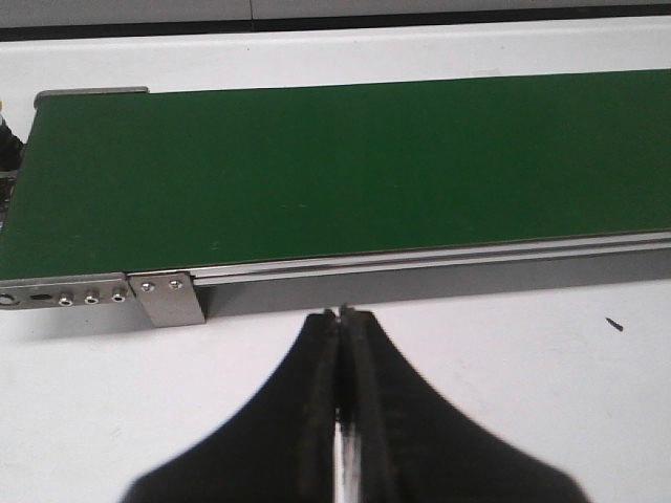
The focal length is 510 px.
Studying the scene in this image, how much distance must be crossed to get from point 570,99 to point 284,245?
0.25 m

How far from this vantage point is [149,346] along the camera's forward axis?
1.116 feet

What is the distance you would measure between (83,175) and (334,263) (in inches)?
6.77

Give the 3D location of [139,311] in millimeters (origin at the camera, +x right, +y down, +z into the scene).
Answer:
(-134, 57, 354)

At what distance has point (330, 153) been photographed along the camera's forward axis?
13.85 inches

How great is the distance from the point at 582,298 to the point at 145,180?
316 mm

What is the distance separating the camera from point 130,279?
0.961 ft

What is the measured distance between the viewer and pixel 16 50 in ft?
1.64

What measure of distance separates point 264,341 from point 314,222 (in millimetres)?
91

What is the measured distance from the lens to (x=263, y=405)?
7.9 cm

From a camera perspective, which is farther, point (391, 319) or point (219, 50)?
point (219, 50)

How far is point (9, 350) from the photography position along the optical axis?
0.33 meters

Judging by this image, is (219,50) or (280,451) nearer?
(280,451)

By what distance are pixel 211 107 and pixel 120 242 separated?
0.12 meters

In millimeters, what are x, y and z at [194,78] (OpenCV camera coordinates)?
(-134, -142, 489)

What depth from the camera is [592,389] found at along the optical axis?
33.8 cm

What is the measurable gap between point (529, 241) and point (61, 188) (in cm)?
29.3

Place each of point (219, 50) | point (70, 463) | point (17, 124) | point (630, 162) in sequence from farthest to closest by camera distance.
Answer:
1. point (219, 50)
2. point (17, 124)
3. point (630, 162)
4. point (70, 463)

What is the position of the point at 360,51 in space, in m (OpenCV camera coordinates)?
(0.024, -0.179, 0.524)

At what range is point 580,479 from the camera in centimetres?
30.7

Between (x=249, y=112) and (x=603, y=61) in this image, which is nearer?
(x=249, y=112)

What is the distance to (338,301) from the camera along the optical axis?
367 mm

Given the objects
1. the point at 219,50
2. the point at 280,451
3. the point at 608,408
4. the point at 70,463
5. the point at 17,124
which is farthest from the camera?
the point at 219,50
